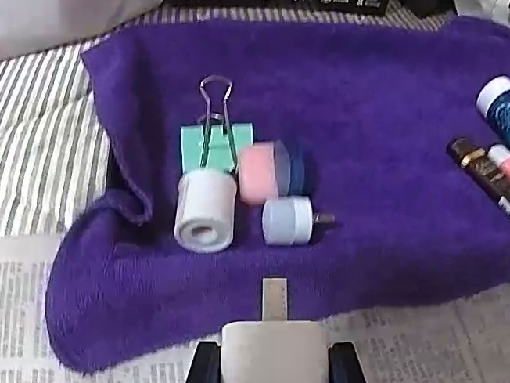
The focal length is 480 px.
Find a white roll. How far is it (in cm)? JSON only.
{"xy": [205, 212], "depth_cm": 22.2}
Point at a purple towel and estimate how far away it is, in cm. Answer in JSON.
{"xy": [360, 67], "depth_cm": 34.9}
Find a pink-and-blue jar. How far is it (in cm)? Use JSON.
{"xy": [274, 171], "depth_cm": 25.2}
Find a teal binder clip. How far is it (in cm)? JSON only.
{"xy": [207, 142], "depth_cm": 26.5}
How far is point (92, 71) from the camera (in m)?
0.288
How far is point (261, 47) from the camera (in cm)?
33.0
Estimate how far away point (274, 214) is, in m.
0.232
